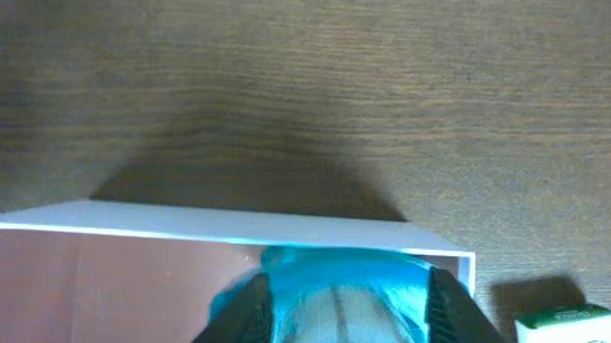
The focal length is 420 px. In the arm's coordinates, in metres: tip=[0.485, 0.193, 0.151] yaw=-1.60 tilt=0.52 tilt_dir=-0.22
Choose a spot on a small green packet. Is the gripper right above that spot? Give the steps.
Small green packet: at (570, 338)
Going straight down, the gripper lands at: (307, 224)
Error right in the image ≈ 0.150 m
Error up in the image ≈ -0.066 m
Image right, in the arm's axes = (cos(yaw), sin(yaw)) = (cos(-1.60), sin(-1.60)) = (-0.029, -1.000)
Image up, in the arm's axes = (-sin(yaw), cos(yaw)) = (1.000, -0.029)
Move = error right × image right + error up × image up = 0.150 × (-0.029, -1.000) + (-0.066) × (1.000, -0.029) = (-0.070, -0.148) m
New position = tip + move = (0.485, 0.193) + (-0.070, -0.148) = (0.415, 0.045) m
Distance to move = √((-0.070)² + (-0.148)²) = 0.164 m
Lined up (within 0.02 m)? 0.164 ≥ 0.02, so no
